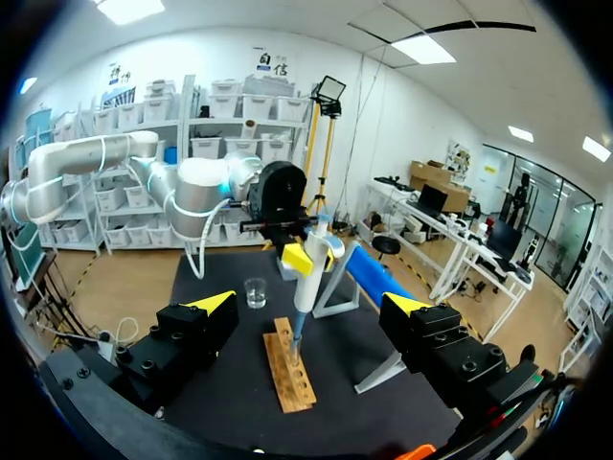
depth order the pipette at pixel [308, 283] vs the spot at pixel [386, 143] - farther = spot at pixel [386, 143]
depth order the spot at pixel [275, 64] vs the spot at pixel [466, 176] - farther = spot at pixel [466, 176]
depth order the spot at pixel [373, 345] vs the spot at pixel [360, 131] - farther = spot at pixel [360, 131]
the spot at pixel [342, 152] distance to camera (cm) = 260
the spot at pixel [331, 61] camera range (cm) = 196
